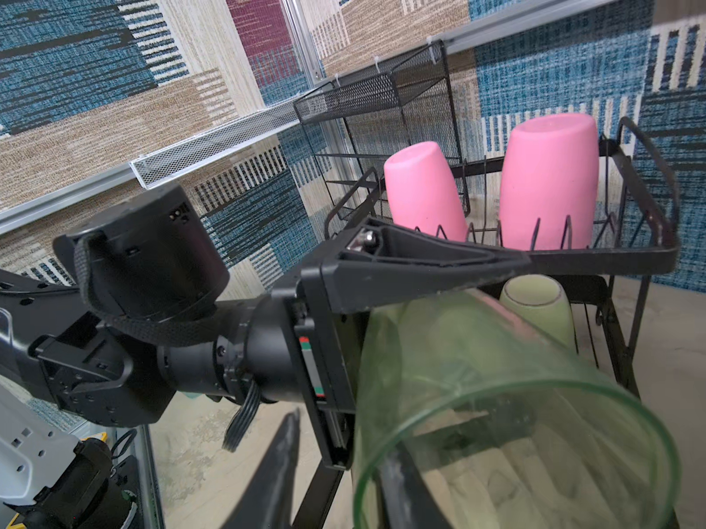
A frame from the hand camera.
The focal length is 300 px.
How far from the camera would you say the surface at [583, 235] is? 0.275 m
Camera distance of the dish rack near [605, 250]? 0.210 m
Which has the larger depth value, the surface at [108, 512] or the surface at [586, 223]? the surface at [108, 512]
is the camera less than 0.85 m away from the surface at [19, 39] yes
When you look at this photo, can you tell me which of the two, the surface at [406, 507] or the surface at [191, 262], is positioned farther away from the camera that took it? the surface at [191, 262]
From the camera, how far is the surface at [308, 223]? 0.889 m
